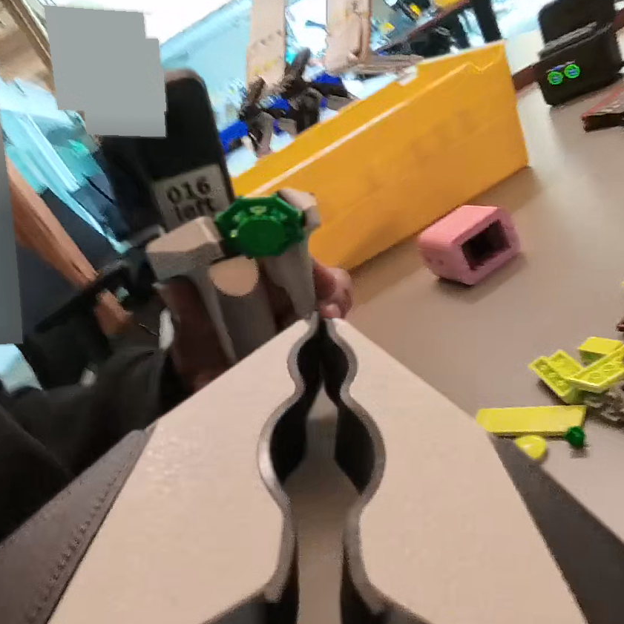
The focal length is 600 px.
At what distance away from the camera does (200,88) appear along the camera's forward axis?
0.327m

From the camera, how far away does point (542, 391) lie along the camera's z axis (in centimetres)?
26.6

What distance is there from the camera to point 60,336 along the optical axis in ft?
3.965

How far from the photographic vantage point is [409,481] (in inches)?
3.31
